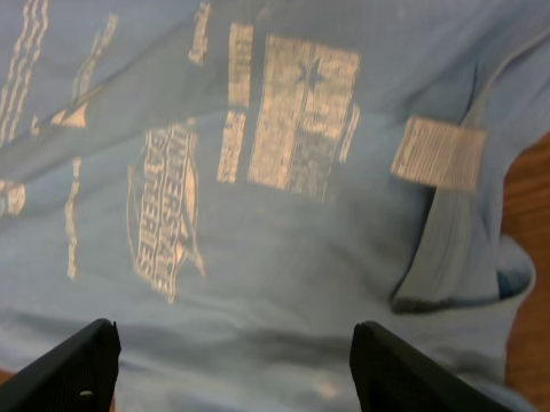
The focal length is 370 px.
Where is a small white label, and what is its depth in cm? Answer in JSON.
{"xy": [437, 160], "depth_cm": 19.6}
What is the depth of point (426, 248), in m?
0.202
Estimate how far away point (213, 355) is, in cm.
24.8
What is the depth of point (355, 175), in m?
0.210
